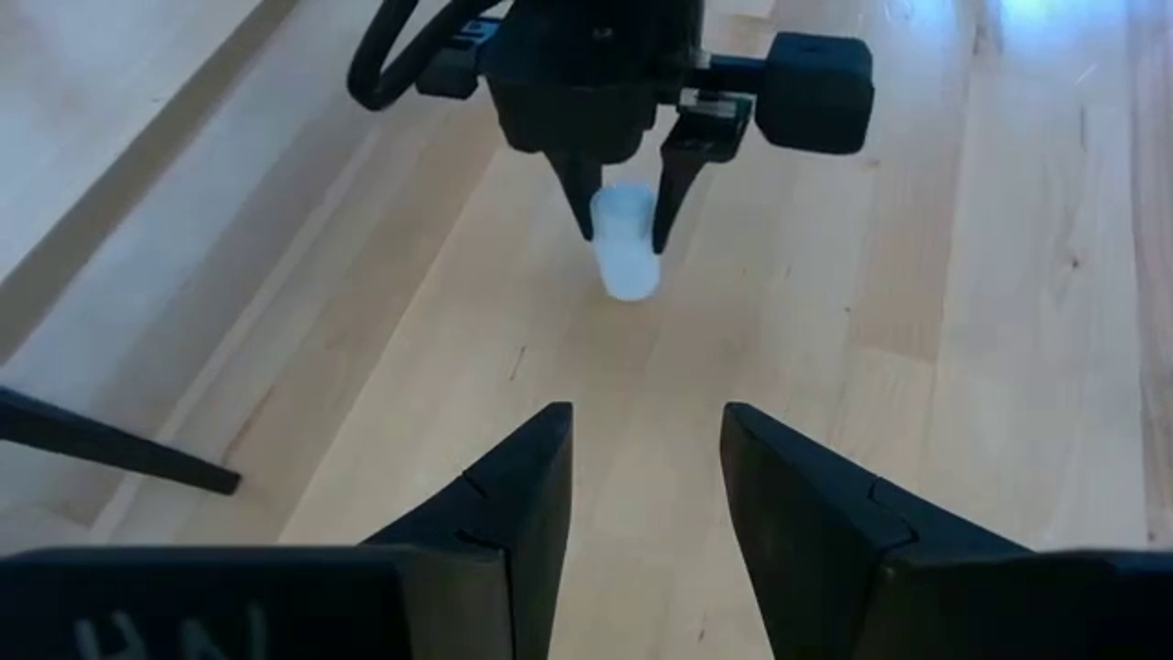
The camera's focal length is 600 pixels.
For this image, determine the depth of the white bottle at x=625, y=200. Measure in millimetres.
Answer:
Its depth is about 292 millimetres.
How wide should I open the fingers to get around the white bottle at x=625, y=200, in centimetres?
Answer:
About 3.1 centimetres.
